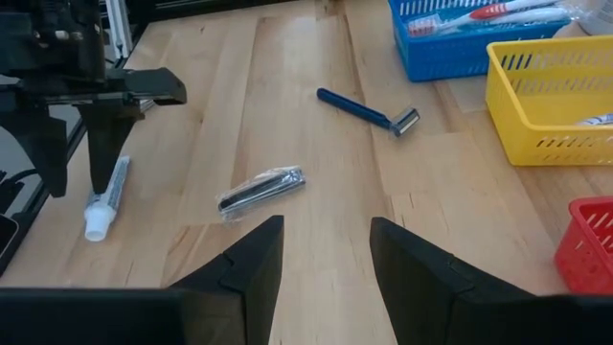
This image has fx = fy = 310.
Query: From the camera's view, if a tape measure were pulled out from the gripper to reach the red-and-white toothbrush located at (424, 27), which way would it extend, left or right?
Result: Right.
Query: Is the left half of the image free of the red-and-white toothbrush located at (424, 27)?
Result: Yes.
